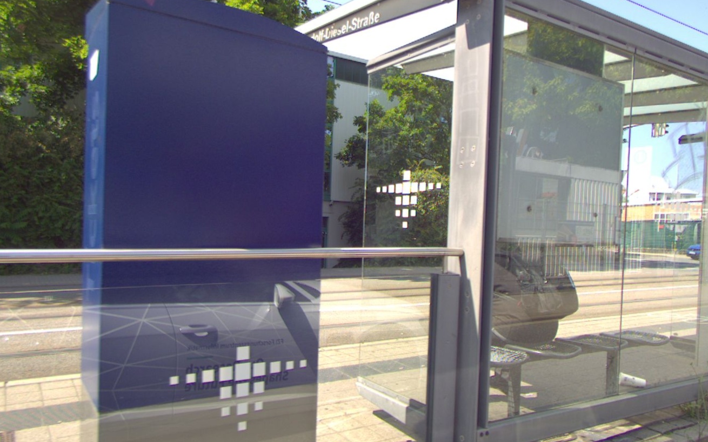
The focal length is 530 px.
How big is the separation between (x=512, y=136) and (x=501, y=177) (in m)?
0.23

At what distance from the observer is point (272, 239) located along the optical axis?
2.15 m

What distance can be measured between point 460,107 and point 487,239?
0.63m

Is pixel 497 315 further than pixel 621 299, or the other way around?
pixel 621 299

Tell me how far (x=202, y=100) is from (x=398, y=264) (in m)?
17.8

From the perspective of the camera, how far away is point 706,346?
153 inches

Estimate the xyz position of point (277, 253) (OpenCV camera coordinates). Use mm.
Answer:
(-301, 124, 2069)

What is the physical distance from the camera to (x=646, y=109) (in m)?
5.77

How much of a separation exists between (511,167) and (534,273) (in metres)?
0.91

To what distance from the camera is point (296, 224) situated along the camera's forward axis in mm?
2220

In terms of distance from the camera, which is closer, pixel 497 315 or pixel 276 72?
pixel 276 72

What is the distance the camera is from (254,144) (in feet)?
6.93

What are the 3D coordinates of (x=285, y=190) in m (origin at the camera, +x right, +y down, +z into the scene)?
(-0.29, -0.12, 2.21)

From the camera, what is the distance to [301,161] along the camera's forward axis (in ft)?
7.32

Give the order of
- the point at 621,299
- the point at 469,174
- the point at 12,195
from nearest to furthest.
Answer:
the point at 469,174
the point at 621,299
the point at 12,195

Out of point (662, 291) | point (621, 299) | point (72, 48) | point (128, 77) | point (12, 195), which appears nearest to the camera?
point (128, 77)

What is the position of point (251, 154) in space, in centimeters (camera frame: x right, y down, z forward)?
(-41, -26, 210)

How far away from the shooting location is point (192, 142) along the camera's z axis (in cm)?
199

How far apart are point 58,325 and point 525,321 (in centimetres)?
529

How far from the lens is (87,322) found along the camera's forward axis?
624 cm

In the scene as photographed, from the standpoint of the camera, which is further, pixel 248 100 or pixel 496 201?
pixel 496 201

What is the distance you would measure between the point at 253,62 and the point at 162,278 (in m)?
0.88

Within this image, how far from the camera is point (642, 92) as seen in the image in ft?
15.8
